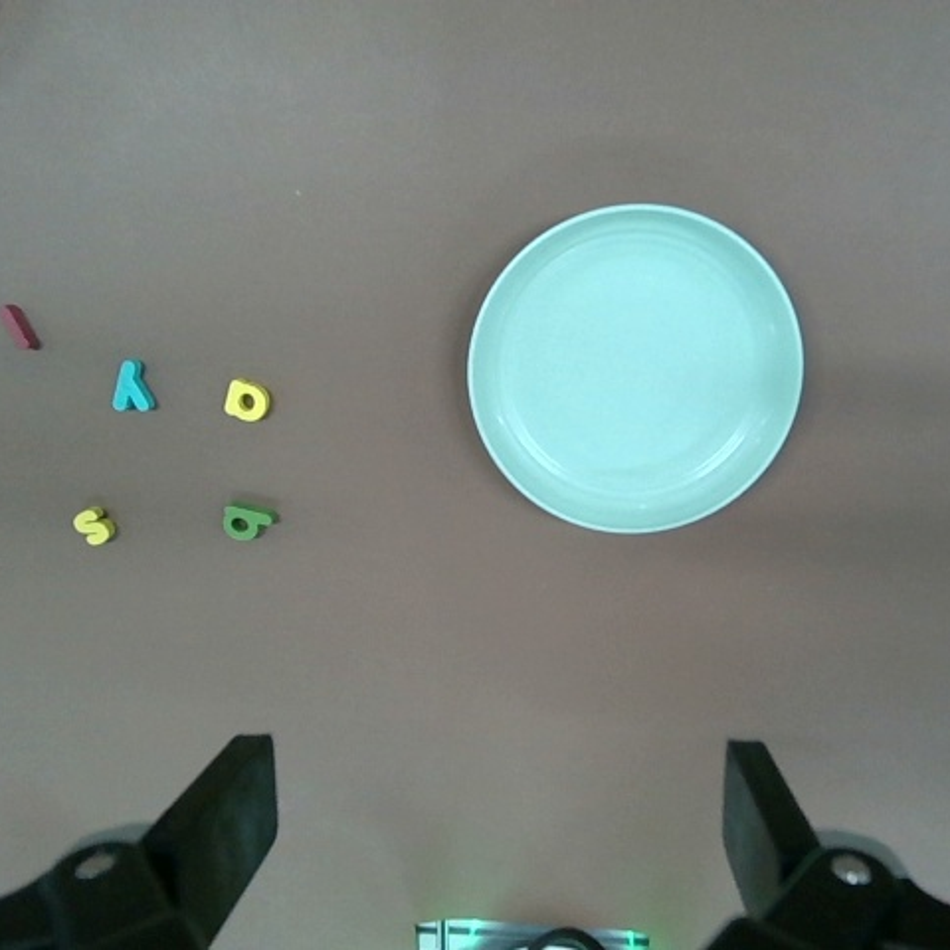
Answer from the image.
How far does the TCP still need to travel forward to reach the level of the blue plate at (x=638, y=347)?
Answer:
32.1 cm
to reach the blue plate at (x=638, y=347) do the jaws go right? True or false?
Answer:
true
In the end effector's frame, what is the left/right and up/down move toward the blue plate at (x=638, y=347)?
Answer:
right: 6.4 cm / up: 10.4 cm
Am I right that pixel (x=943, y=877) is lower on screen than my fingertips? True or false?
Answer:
true
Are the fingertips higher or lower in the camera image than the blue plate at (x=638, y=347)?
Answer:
lower
